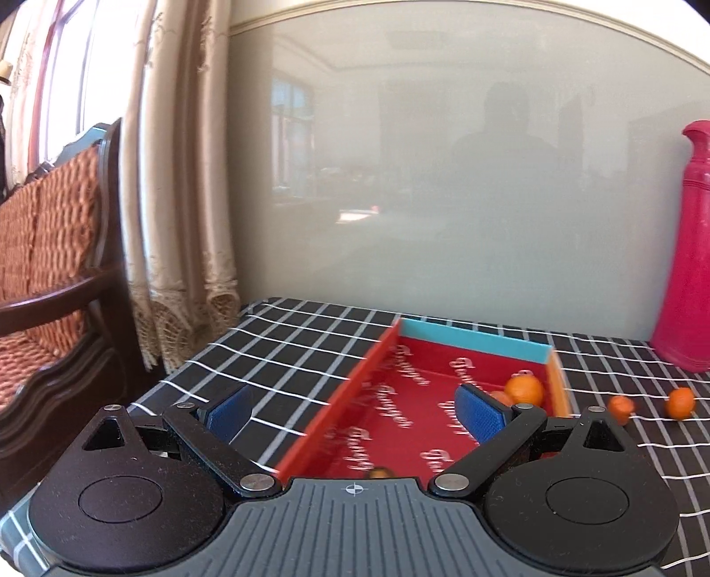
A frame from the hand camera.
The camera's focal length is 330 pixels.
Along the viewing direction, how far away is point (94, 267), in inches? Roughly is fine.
Roughly 20 in.
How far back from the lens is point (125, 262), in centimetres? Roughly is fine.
Maybe 49 cm.
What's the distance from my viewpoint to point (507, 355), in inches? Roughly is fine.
The depth is 12 in.
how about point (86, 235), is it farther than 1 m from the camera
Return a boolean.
False
